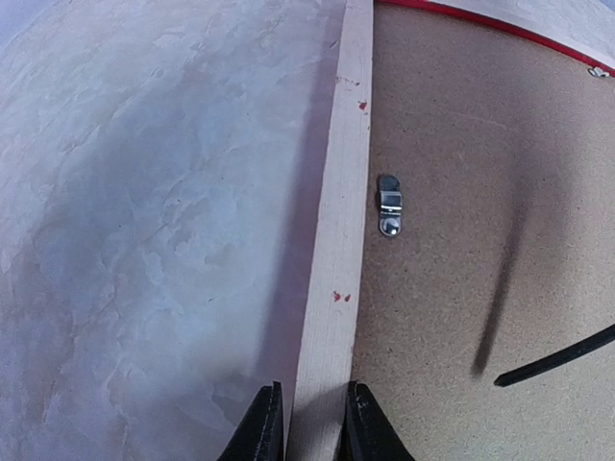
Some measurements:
the surface at (132, 45) ↔ the surface at (409, 403) distance (centimetres) = 24
est. distance the surface at (228, 219) to the surface at (76, 372) (centimetres) = 9
the surface at (132, 45) distance to camera (centimetres) = 17
camera-to-surface at (76, 372) distance (centimetres) = 11
the surface at (228, 219) vs the surface at (267, 448) farther = surface at (228, 219)
farther one between the surface at (27, 181) and the surface at (96, 319) = surface at (27, 181)
viewer distance to the surface at (409, 403) (centimetres) = 10
